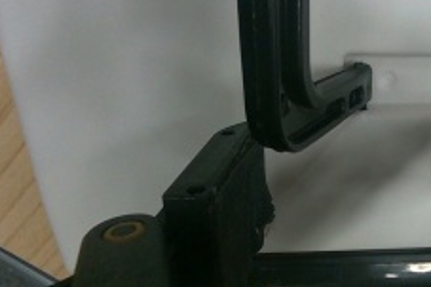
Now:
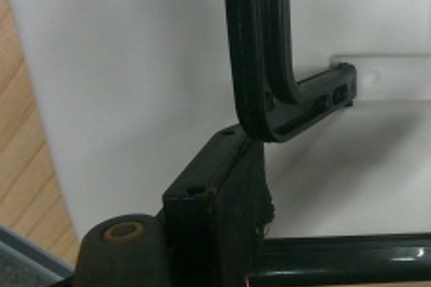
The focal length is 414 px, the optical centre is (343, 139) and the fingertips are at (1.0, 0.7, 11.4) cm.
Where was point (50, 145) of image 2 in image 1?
[29, 148]
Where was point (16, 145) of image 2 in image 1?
out of view
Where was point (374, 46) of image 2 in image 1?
[392, 45]
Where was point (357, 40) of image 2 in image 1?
[374, 38]
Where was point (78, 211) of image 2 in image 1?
[60, 220]
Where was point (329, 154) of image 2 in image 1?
[340, 163]
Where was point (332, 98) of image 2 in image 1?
[349, 101]
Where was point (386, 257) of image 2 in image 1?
[396, 273]
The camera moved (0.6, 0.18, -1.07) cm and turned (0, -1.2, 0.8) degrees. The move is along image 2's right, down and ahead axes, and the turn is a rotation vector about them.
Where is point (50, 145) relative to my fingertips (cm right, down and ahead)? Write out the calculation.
In image 1: (29, 148)
Lens distortion: small
Without the rotation = (29, 148) rotated by (0, 1.2, -0.8) degrees = (43, 152)
Shift in x = 43 − 50 = -7 px, too small to triangulate
Depth by eye ≈ 12.1 cm
Right of the camera = (x − centre x) × depth / focal length = (50 − 343) × 12.1 / 414 = -8.6 cm
Down from the camera = (y − centre y) × depth / focal length = (145 − 139) × 12.1 / 414 = 0.2 cm
Offset = (right, down, depth) − fingertips = (-8.6, 0.2, 12.1) − (1.0, 0.7, 11.4) = (-9.6, -0.5, 0.7) cm
Is that point where the fingertips would close? no
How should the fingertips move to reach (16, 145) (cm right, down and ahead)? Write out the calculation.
In image 1: out of view, so can't triangulate
Depth by eye ≈ 14.3 cm
Right of the camera ≈ -11.5 cm
Down from the camera ≈ 0.2 cm
Offset = (right, down, depth) − fingertips = (-11.5, 0.2, 14.3) − (1.0, 0.7, 11.4) = (-12.5, -0.5, 2.9) cm
Is that point where the fingertips would close? no
